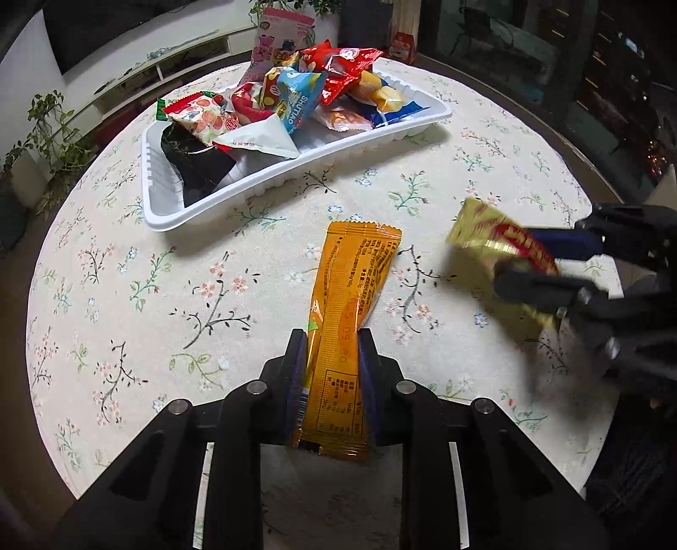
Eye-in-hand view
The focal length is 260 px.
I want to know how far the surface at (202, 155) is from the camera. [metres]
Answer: 0.152 m.
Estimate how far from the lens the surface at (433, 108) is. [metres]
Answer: 0.207 m.
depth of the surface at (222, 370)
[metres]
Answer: 0.123 m.
